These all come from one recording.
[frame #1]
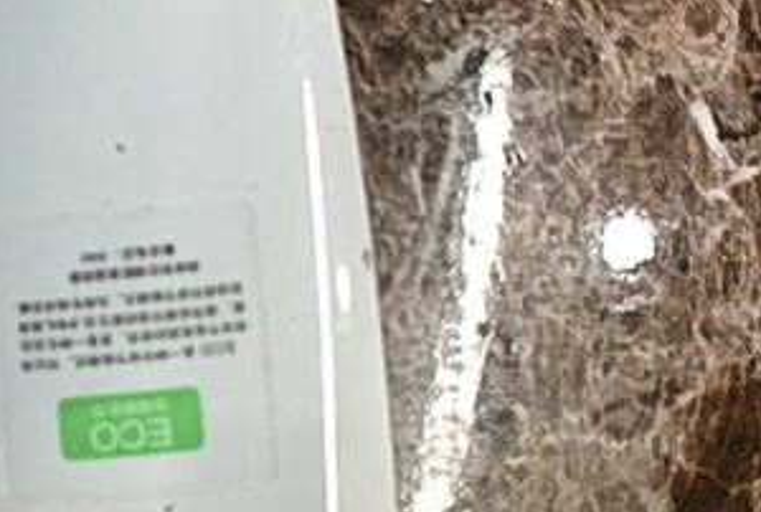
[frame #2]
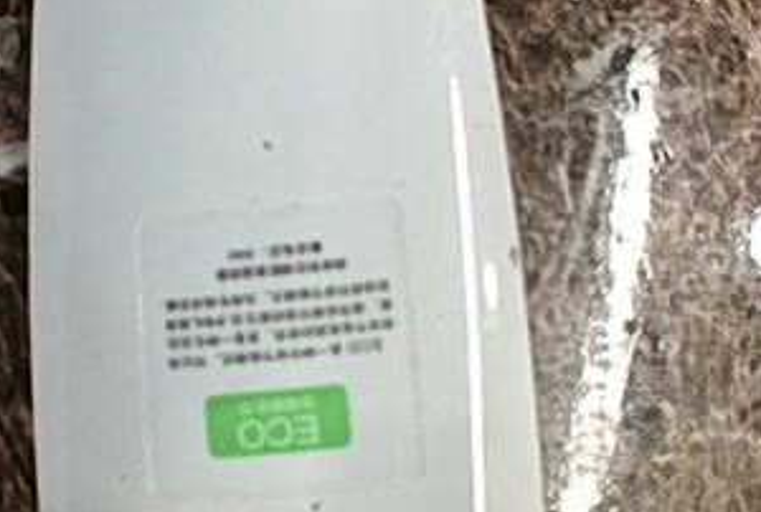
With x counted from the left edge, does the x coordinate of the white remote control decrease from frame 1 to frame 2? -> No.
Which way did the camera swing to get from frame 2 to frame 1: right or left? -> Right.
